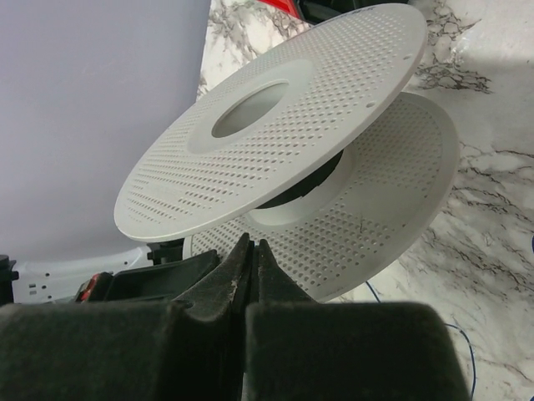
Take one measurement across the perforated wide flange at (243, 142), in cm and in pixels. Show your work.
Actual size: about 17.1 cm
Edges: (121, 231), (422, 15)
Apparent size = sqrt((422 - 121)^2 + (231 - 15)^2) = 370 px
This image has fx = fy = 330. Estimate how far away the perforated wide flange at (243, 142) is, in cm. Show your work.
Depth = focal length * actual size / apparent size = 330 * 17.1 / 370 = 15.3 cm
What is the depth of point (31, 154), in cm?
65.0
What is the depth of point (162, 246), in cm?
56.4
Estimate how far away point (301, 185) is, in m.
0.180
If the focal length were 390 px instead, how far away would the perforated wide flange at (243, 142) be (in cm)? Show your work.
Depth = focal length * actual size / apparent size = 390 * 17.1 / 370 = 18.0 cm
